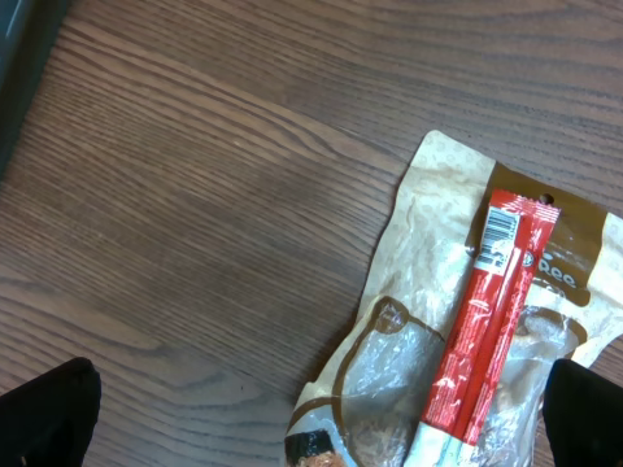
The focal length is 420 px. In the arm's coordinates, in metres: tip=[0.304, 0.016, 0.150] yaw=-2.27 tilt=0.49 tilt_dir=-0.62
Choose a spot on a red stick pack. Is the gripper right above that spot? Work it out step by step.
Red stick pack: at (521, 219)
Where the gripper would land: (326, 300)
Error right in the image ≈ 0.098 m
Error up in the image ≈ 0.047 m
Image right, in the arm's axes = (cos(yaw), sin(yaw)) = (cos(-2.27), sin(-2.27)) = (-0.644, -0.765)
Image up, in the arm's axes = (-sin(yaw), cos(yaw)) = (0.765, -0.644)
Move = error right · image right + error up · image up = 0.098 · (-0.644, -0.765) + 0.047 · (0.765, -0.644) = (-0.027, -0.105) m
Goal = tip + move = (0.304, 0.016) + (-0.027, -0.105) = (0.277, -0.089) m
Length of the move = √((-0.027)² + (-0.105)²) = 0.108 m
Lined up (within 0.02 m)? 0.108 ≥ 0.02, so no
